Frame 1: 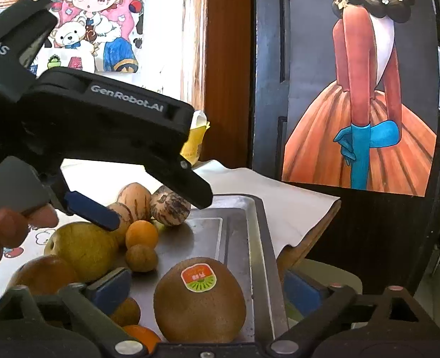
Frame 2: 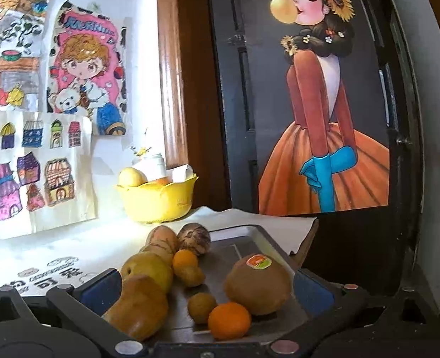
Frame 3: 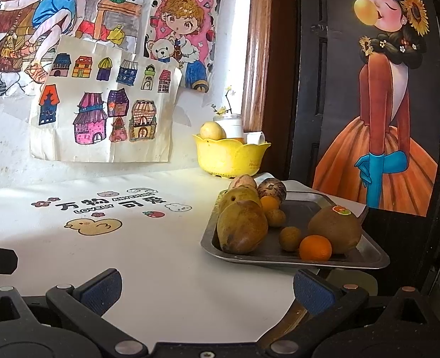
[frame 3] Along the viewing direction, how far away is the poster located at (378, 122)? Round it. around 90 centimetres
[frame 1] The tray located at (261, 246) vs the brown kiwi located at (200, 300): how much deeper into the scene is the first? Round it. around 10 centimetres
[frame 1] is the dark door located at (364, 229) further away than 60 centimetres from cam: yes
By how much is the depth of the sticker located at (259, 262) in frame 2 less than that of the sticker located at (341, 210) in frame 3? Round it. 5 centimetres
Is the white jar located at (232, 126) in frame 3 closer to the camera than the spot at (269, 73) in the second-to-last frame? yes
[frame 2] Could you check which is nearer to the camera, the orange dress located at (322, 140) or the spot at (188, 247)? the spot at (188, 247)
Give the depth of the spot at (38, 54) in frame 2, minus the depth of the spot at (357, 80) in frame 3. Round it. -43 centimetres
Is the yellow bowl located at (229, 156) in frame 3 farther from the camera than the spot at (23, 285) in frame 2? yes
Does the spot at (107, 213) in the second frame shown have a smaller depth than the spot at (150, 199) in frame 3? no
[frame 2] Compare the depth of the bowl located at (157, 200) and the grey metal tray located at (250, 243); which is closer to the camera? the grey metal tray
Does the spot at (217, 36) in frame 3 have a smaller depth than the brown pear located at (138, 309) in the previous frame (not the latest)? no
